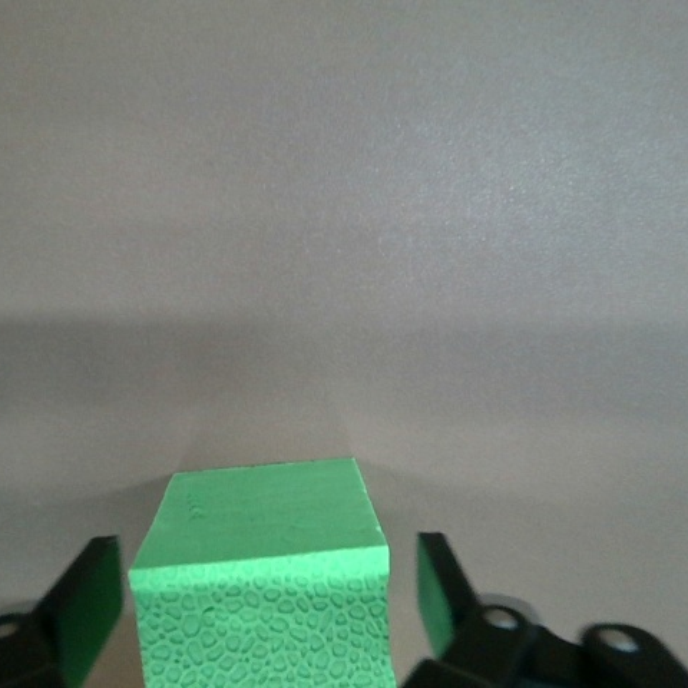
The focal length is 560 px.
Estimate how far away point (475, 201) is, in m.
0.174
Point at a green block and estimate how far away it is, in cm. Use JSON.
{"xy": [260, 572], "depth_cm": 12.0}
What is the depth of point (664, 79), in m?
0.171
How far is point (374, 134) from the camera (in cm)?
16.9
